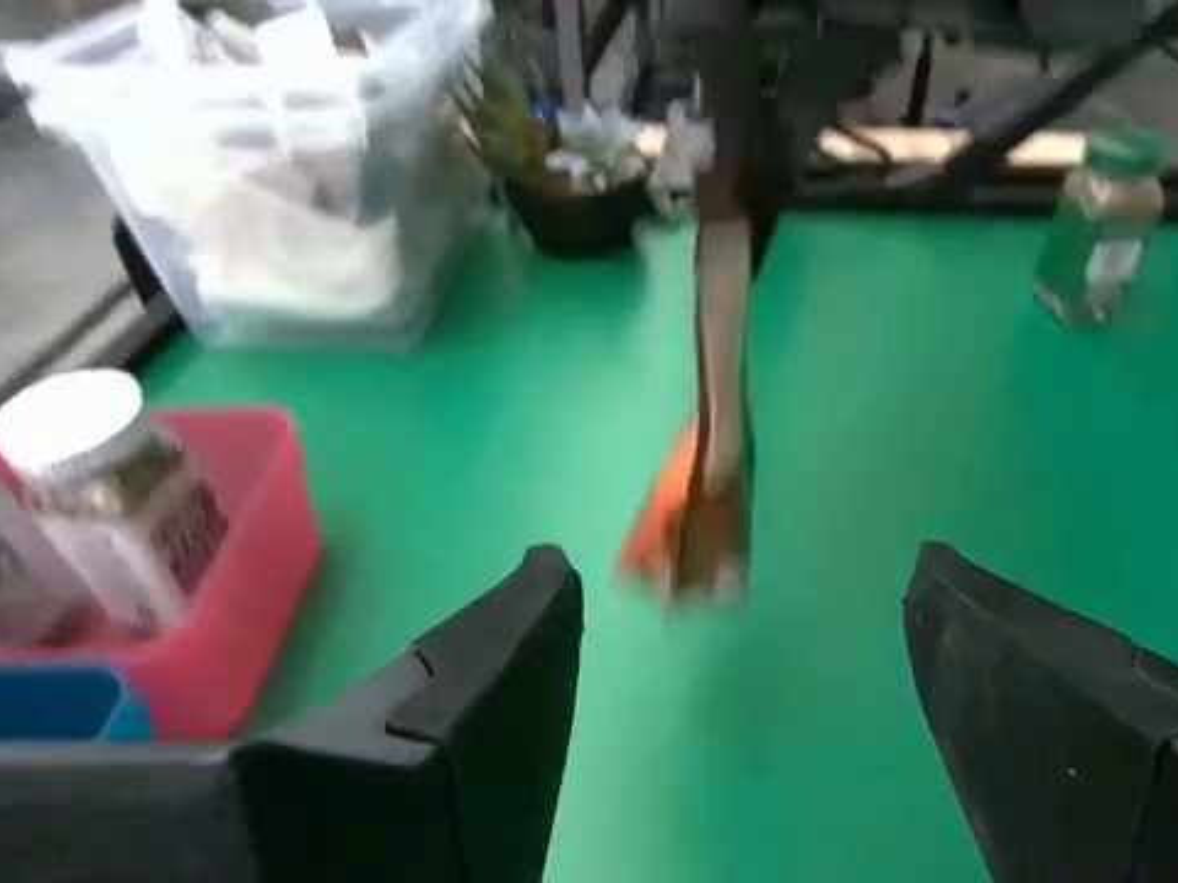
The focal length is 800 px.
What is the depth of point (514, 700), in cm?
7.3
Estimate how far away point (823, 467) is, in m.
0.421
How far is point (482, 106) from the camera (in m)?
0.554
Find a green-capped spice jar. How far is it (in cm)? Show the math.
Pixel: (1110, 199)
Opposite edges: (1072, 319), (1135, 131)
Size in pixels = sqrt((1135 - 1072)^2 + (319 - 131)^2) = 198 px
Physical size: about 11.5 cm
Depth = focal length * physical size / size in pixels = 800 * 11.5 / 198 = 46.5 cm
